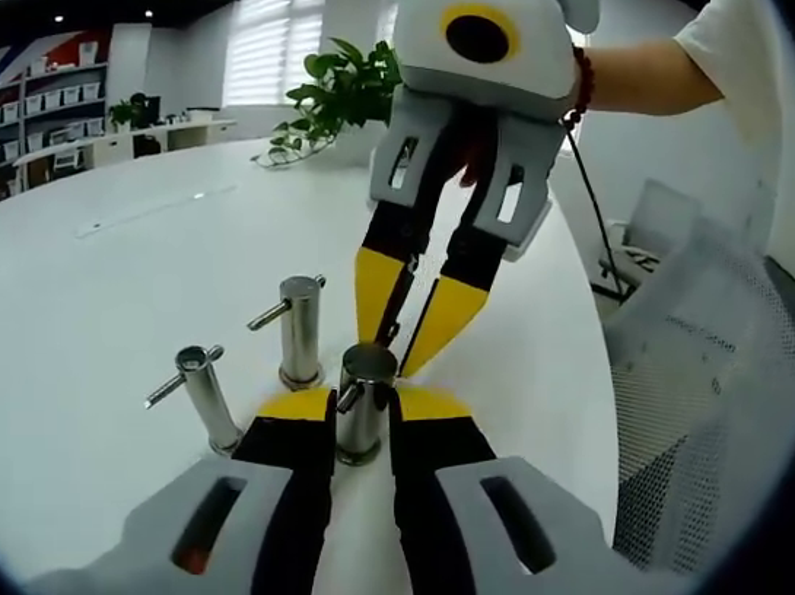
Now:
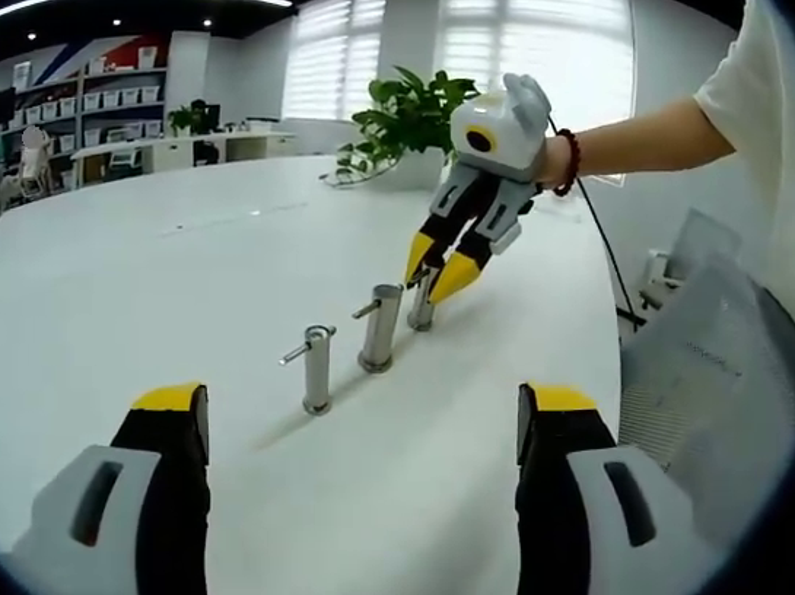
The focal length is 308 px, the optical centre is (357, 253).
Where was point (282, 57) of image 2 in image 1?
[223, 44]
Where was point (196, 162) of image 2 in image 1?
[136, 156]
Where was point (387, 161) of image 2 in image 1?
[324, 138]
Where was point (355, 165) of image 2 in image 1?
[289, 144]
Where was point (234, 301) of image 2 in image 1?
[139, 307]
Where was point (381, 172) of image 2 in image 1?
[318, 150]
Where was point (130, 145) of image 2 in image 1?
[72, 145]
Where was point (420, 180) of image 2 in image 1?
[359, 156]
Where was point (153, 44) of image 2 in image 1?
[94, 39]
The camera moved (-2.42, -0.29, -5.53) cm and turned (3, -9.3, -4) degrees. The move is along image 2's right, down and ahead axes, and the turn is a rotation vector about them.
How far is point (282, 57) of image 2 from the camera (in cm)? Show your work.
Match in image 1: (223, 44)
Lens distortion: too large to triangulate
Estimated depth ≈ 388.1 cm
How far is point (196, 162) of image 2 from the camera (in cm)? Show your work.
Match in image 1: (136, 156)
Lens distortion: too large to triangulate
Estimated depth ≈ 358.1 cm
